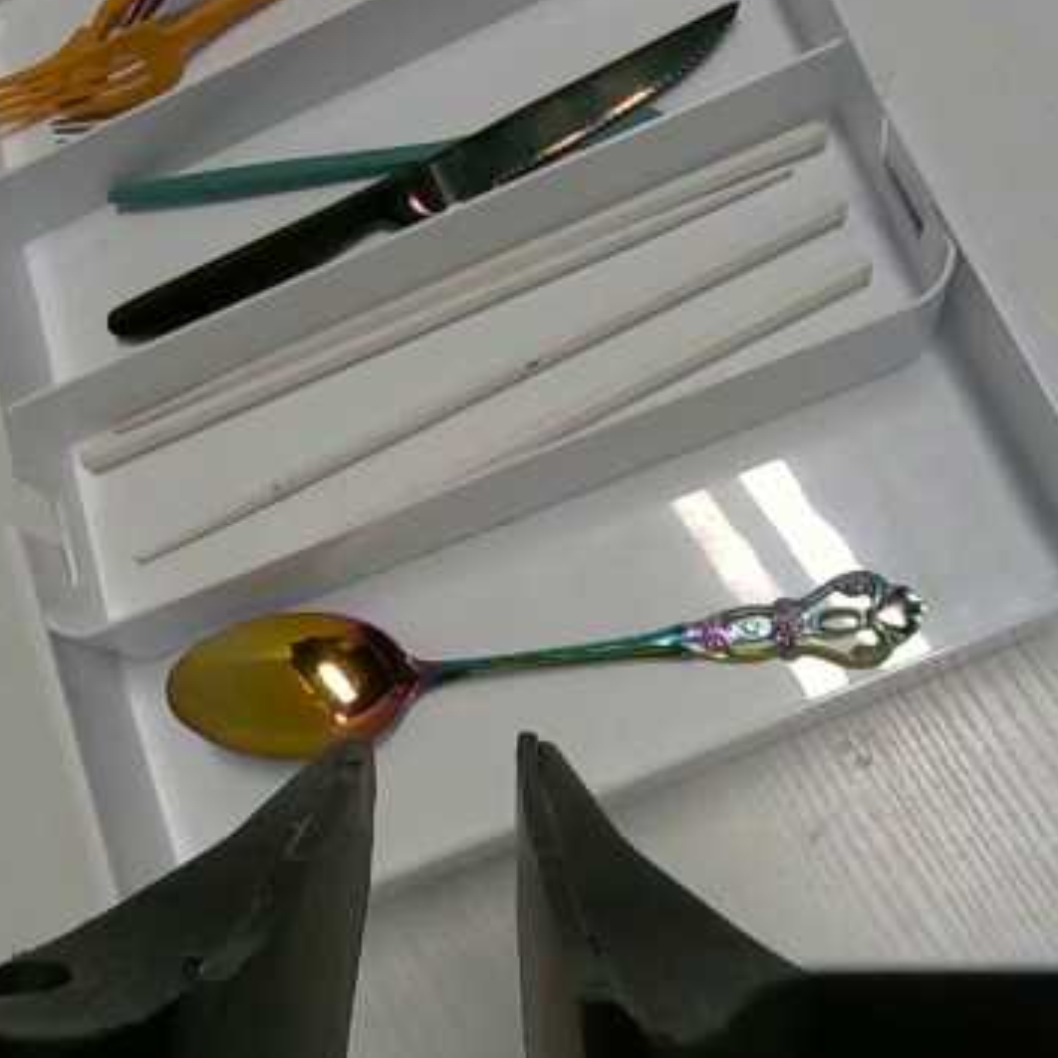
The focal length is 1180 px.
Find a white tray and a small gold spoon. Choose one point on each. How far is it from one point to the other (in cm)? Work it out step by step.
White tray: at (886, 434), depth ≈ 31.8 cm
Small gold spoon: at (288, 682), depth ≈ 32.0 cm
Difference in the image plane ≈ 17.6 cm
Depth difference = 32.0 - 31.8 = 0.2 cm
Distance = √(difference in the image plane² + depth difference²) = √(17.6² + 0.2²) = 17.6 cm
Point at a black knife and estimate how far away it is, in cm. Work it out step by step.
Position in the image: (554, 127)
Edge pixels: (124, 338), (718, 42)
Apparent size = √((718 - 124)² + (338 - 42)²) = 664 px
Real size ≈ 20.6 cm
Depth = focal length · real size / apparent size = 1180 · 20.6 / 664 = 36.6 cm
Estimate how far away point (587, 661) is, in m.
0.327
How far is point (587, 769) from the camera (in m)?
0.321
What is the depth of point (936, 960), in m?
0.294
